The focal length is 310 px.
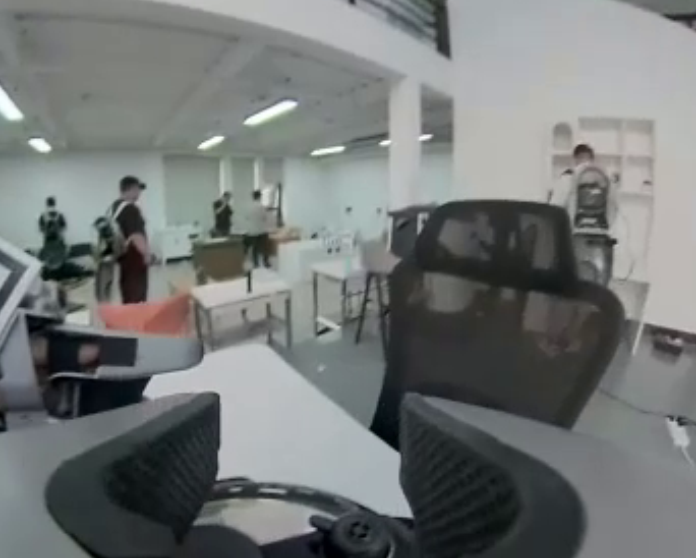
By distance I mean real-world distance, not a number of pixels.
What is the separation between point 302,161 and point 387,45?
10.885 ft

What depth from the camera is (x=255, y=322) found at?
2.578 m

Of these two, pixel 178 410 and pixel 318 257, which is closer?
pixel 178 410

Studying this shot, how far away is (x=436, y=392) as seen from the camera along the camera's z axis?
2.308ft

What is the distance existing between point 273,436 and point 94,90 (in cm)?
413.9

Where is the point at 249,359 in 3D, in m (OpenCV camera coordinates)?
(-0.257, 0.217, 0.783)

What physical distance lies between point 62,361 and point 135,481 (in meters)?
0.146

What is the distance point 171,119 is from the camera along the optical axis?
148.68 inches

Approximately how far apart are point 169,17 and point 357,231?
4.539 meters

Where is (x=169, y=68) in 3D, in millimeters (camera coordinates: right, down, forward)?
(-1812, -2168, 2419)

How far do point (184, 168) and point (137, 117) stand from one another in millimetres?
1505

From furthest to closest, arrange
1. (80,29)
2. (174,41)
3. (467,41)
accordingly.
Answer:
(467,41) > (174,41) > (80,29)

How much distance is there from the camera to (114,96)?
8.914ft

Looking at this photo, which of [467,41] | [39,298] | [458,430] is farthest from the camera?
[467,41]

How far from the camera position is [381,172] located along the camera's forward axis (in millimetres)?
5359

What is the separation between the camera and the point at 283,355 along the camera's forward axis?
2330 millimetres

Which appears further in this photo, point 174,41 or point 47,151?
point 47,151

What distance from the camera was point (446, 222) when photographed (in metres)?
0.677

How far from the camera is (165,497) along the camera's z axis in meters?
0.075

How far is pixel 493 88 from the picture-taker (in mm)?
2839

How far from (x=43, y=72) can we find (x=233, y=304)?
309.4 cm

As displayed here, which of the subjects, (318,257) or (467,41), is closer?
(467,41)

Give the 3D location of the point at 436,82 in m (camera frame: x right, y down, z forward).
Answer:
(1.048, -2.174, 3.027)
